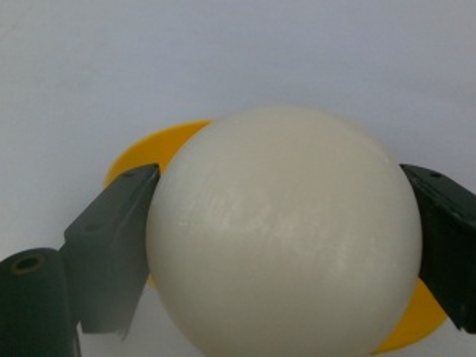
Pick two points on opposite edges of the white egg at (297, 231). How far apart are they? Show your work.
True span ≈ 6.3 cm
Edges: (147, 231), (420, 231)
Span in pixels = 420 - 147 = 273 px
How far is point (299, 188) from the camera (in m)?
0.073
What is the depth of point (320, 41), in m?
0.228
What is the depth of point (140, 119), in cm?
21.6
